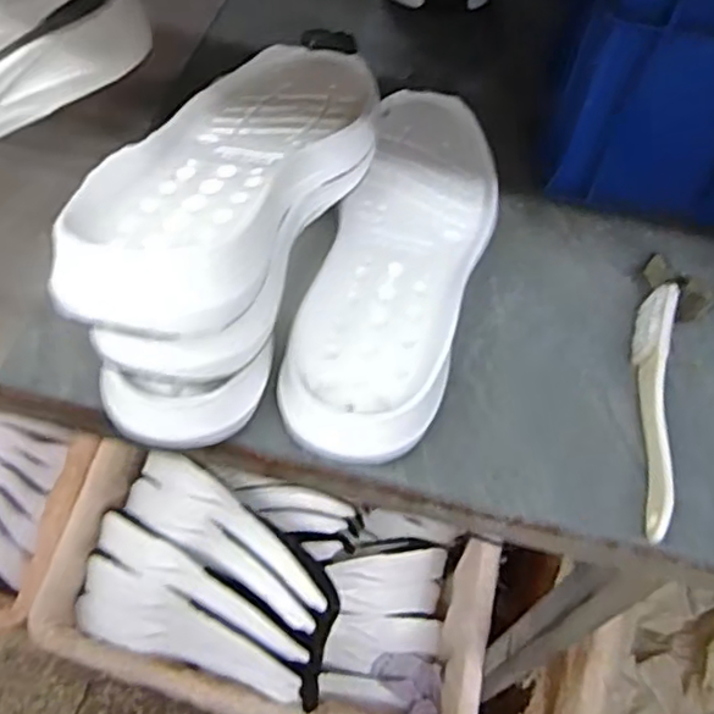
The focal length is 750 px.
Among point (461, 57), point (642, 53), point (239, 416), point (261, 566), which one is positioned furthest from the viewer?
point (261, 566)

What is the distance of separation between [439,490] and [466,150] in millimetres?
246

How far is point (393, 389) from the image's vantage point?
406 millimetres

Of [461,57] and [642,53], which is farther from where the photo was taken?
[461,57]

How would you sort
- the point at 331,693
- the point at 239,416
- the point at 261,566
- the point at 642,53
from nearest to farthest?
the point at 239,416 < the point at 642,53 < the point at 261,566 < the point at 331,693

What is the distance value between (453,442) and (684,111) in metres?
0.251

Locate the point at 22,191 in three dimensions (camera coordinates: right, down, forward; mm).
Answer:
(-222, -110, 497)

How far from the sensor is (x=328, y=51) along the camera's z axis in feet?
1.649

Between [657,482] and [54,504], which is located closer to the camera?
[657,482]

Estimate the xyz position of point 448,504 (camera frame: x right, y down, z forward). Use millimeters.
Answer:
(51, 82, 414)

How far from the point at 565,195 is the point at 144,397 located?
0.324 meters

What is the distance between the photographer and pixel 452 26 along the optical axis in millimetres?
624

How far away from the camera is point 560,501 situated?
1.350ft

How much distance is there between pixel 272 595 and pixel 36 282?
0.412 metres

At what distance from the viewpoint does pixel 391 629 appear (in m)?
0.889

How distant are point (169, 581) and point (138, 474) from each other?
14.7 cm

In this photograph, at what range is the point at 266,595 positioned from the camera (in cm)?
73.9

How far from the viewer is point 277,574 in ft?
2.443

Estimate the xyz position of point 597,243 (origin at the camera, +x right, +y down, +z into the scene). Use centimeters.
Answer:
(16.5, -7.8, 51.3)

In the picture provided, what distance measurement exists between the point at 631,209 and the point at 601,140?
2.29 inches

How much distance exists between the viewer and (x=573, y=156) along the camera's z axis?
19.94 inches

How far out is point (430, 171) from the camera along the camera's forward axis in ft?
1.696

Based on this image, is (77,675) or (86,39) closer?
(86,39)
